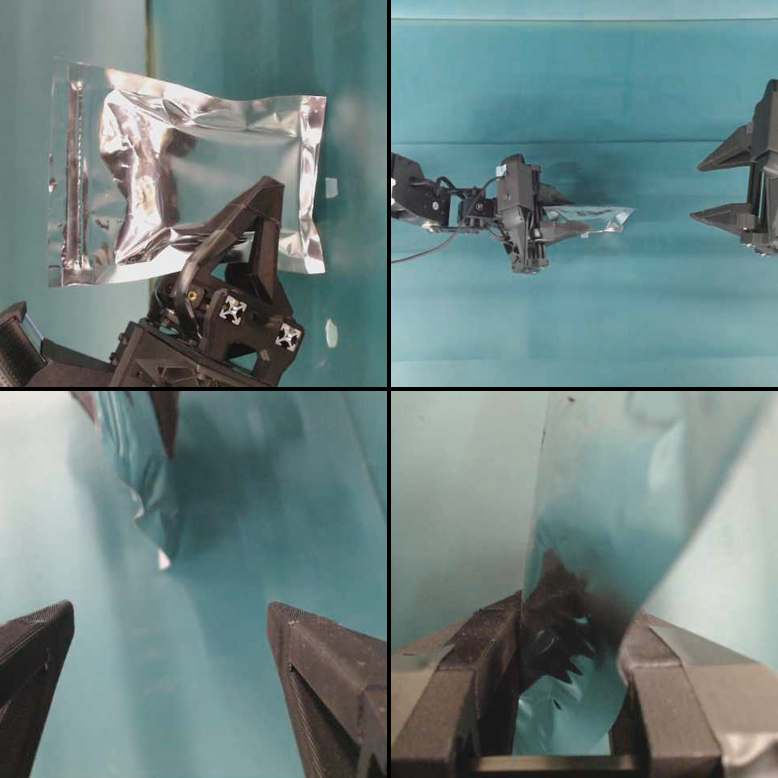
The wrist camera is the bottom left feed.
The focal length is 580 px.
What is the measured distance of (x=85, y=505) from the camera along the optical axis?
0.388 m

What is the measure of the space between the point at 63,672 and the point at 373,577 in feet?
0.671

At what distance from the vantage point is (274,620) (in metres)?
0.143

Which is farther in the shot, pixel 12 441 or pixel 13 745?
pixel 12 441

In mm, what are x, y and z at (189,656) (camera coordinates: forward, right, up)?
(361, -3, -45)

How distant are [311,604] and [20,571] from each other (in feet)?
0.626

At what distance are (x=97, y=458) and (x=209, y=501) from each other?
8.4cm

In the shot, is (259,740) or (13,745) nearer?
(13,745)

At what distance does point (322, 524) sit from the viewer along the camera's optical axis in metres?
0.375

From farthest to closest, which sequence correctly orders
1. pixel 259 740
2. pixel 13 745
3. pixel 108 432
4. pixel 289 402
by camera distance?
pixel 289 402
pixel 259 740
pixel 108 432
pixel 13 745

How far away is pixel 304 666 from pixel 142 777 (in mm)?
252

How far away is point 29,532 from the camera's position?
386mm

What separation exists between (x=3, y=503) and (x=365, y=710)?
34.9 cm

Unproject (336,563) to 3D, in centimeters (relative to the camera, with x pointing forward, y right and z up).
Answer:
(36.8, 9.1, 1.3)

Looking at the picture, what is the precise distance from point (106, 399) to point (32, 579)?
0.176 metres

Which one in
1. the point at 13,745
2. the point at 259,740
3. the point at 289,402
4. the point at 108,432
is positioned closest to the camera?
the point at 13,745

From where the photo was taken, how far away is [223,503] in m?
0.382

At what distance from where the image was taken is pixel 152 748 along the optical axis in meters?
0.349

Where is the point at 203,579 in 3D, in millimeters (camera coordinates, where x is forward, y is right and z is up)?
(371, 6, 3)

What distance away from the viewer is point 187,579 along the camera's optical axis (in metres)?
0.372

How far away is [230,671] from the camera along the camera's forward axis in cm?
35.7

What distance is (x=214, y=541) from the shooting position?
0.376 m

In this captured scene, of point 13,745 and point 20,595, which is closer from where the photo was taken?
point 13,745
